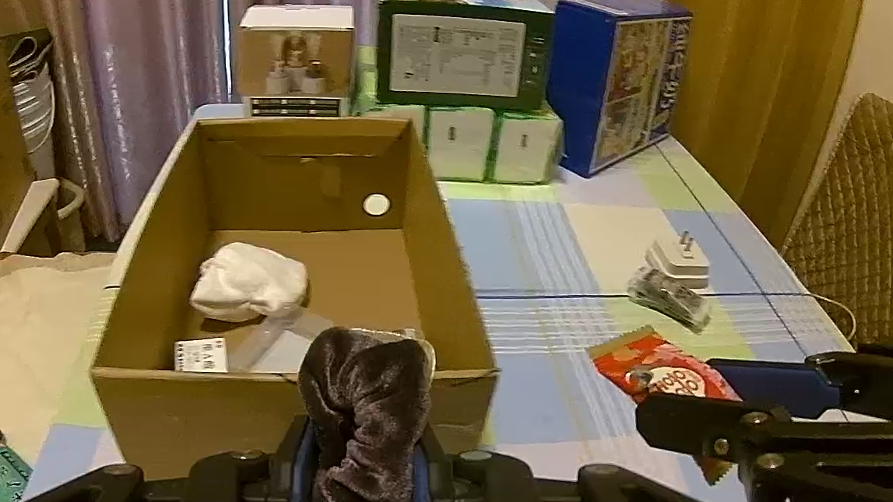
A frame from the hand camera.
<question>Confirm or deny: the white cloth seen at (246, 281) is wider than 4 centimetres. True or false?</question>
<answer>True</answer>
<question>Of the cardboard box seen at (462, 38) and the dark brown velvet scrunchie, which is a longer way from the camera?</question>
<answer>The cardboard box</answer>
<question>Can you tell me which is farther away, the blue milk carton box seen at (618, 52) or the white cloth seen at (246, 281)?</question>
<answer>The blue milk carton box</answer>
